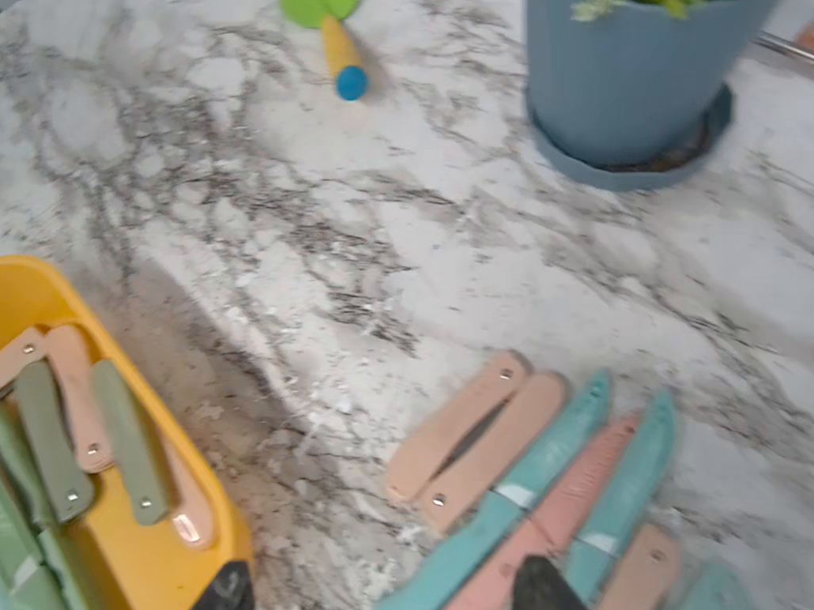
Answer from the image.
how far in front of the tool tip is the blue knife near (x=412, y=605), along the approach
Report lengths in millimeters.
100 millimeters.
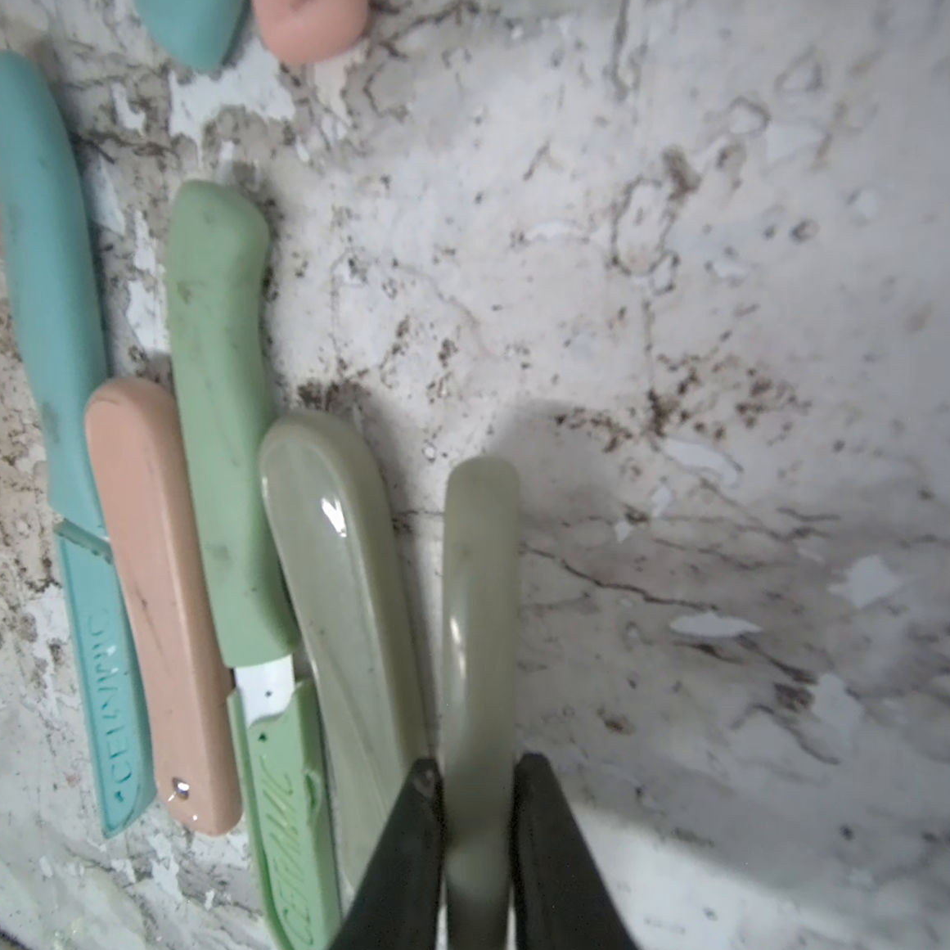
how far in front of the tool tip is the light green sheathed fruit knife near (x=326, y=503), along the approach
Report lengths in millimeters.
20 millimeters.
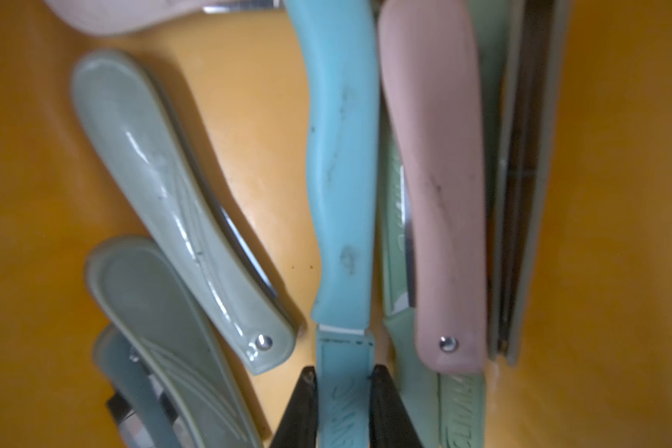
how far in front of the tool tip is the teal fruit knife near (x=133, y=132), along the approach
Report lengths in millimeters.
9 millimeters.
